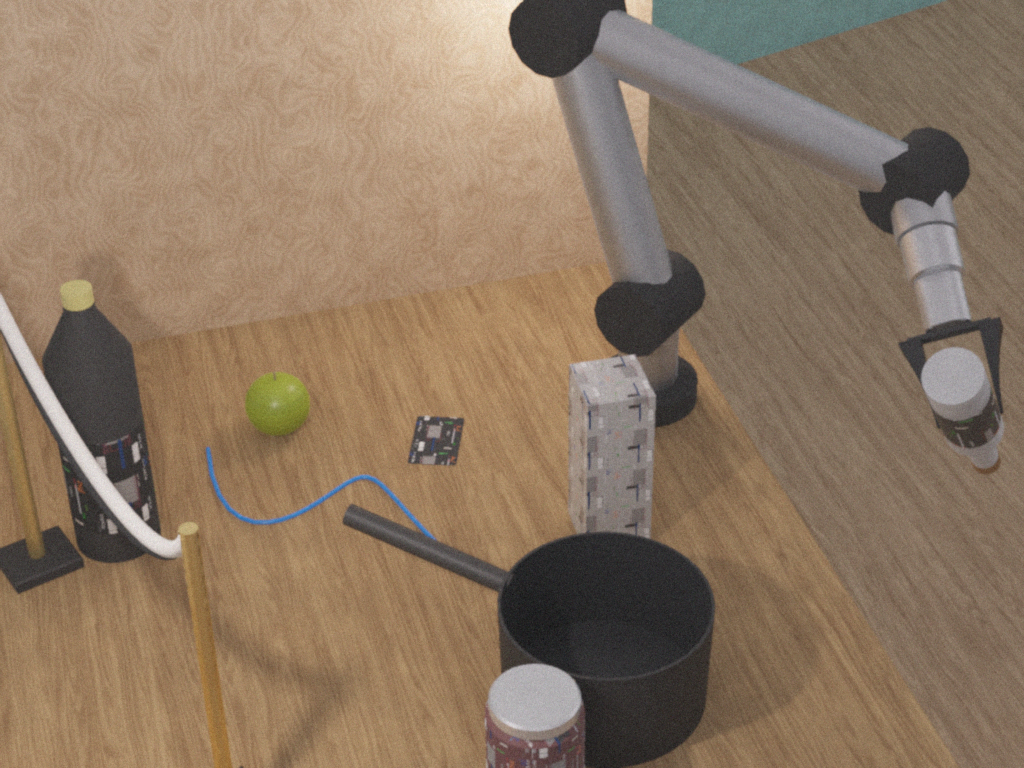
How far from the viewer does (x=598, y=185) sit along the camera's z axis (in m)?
2.059

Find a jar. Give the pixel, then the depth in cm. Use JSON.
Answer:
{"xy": [534, 719], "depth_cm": 163.4}

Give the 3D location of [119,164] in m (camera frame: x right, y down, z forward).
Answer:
(-0.442, -0.247, 2.192)

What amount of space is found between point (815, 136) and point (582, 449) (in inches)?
16.52

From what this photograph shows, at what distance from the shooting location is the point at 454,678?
1.868 meters

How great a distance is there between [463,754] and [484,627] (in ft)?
0.556

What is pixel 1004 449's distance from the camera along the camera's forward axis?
11.777ft

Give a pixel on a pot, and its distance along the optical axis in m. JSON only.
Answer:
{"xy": [596, 629], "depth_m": 1.915}

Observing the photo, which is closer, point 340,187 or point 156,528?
point 156,528

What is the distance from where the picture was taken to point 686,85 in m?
2.013

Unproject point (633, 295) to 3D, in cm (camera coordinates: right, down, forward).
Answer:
(13.1, -9.5, 209.0)

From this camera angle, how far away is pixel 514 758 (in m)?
1.646

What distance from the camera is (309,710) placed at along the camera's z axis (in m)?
1.837

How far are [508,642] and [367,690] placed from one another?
0.181m

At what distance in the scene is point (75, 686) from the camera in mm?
1867

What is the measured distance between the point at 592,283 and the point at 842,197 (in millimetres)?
2026

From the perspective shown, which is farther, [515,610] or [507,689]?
[515,610]

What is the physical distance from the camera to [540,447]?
84.88 inches

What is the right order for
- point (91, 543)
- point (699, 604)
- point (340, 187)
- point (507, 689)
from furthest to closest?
point (340, 187) > point (91, 543) > point (699, 604) > point (507, 689)
